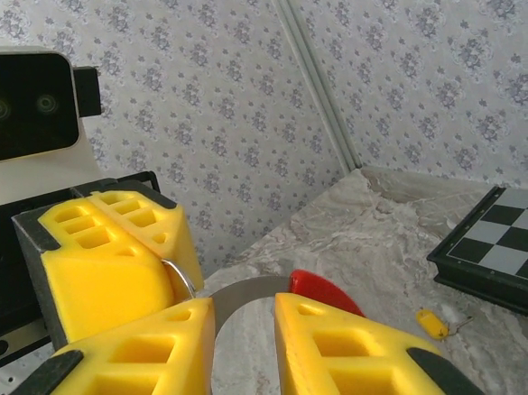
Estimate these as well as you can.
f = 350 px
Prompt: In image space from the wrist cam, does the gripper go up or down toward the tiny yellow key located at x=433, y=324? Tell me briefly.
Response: Looks like down.

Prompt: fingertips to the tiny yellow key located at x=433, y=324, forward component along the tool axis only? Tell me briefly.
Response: About 24.4cm along the axis.

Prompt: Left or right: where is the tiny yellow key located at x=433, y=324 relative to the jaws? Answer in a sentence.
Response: For the tiny yellow key located at x=433, y=324, it's right.

